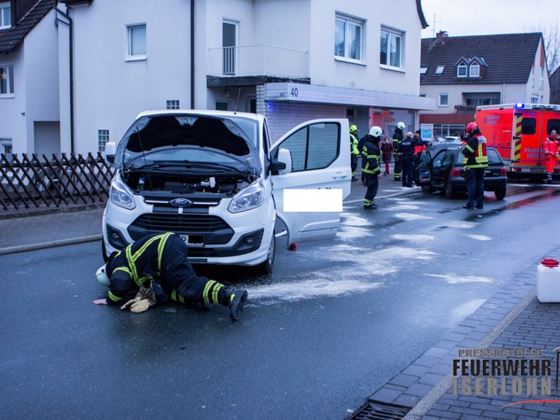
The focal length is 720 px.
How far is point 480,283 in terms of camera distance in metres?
8.92

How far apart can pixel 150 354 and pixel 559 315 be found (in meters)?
4.00

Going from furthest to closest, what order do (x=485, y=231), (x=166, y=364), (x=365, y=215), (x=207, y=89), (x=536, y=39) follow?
(x=536, y=39), (x=207, y=89), (x=365, y=215), (x=485, y=231), (x=166, y=364)

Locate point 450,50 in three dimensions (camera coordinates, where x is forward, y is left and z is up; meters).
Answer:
(63.38, -15.03, 14.02)

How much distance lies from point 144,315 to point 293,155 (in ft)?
13.9

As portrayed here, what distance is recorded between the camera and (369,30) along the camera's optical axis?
91.0 feet

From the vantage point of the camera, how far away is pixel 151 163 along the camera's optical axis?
8.97 meters

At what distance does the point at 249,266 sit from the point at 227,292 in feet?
6.20

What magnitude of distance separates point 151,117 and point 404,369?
5.30 meters

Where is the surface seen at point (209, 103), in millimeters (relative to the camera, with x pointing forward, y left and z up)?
(23403, 2299, 3484)

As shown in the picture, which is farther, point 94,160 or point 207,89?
point 207,89

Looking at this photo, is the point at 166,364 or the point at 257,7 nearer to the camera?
the point at 166,364

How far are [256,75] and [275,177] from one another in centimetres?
1326

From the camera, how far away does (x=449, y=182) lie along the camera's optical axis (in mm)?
19400

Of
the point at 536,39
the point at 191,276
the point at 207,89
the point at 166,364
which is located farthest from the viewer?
the point at 536,39

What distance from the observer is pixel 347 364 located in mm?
5892

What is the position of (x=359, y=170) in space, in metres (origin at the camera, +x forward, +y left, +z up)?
(27.97, -3.09, 1.53)

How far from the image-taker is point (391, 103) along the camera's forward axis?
29.0m

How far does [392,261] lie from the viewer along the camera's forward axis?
10.4 m

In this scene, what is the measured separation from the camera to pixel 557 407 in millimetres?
4715

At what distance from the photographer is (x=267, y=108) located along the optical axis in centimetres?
2300

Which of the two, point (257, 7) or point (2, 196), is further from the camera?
point (257, 7)

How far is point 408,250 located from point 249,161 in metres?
3.52
